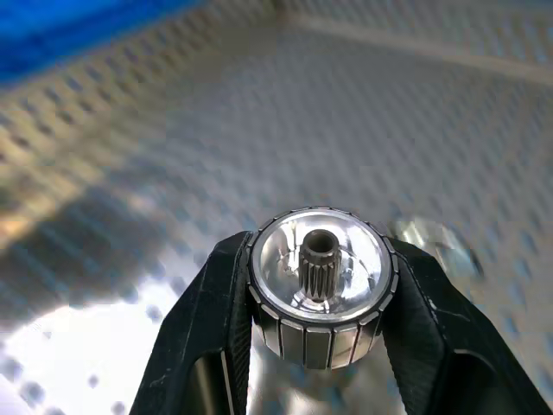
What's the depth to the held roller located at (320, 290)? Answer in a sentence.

In camera coordinates, the held roller located at (320, 290) has a depth of 3.0 inches.

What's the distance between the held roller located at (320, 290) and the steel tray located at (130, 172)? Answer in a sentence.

The distance from the held roller located at (320, 290) to the steel tray located at (130, 172) is 6.5 inches.

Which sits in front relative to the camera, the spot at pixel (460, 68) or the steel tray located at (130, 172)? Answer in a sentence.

In the depth comparison of the spot at pixel (460, 68) and the steel tray located at (130, 172), the closer one is the steel tray located at (130, 172).

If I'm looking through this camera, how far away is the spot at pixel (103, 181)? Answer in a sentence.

From the viewpoint of this photo, the spot at pixel (103, 181) is 7.9 inches away.

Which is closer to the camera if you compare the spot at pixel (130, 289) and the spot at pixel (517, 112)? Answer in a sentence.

Of the spot at pixel (130, 289) and the spot at pixel (517, 112), the lower depth value goes to the spot at pixel (130, 289).

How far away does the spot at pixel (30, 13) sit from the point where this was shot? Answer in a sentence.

The range from the camera to the spot at pixel (30, 13) is 8.0 inches.

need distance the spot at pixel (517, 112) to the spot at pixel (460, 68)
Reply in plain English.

Straight-line distance, the spot at pixel (517, 112) to the spot at pixel (460, 68): 2.4 inches.

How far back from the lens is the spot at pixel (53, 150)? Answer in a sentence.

The spot at pixel (53, 150) is at a depth of 8.7 inches.

